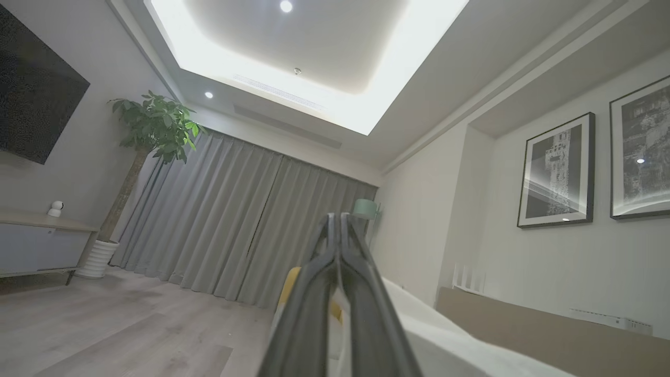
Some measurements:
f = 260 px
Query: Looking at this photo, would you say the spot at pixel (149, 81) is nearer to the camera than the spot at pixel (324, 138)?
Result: yes
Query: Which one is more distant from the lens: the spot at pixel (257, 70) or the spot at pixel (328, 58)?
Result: the spot at pixel (257, 70)
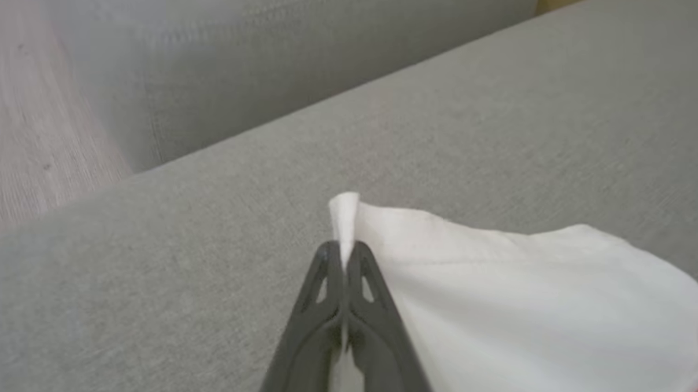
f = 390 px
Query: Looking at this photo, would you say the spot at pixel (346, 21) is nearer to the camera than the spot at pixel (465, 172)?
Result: no
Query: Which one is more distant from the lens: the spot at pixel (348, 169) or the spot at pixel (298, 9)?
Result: the spot at pixel (298, 9)
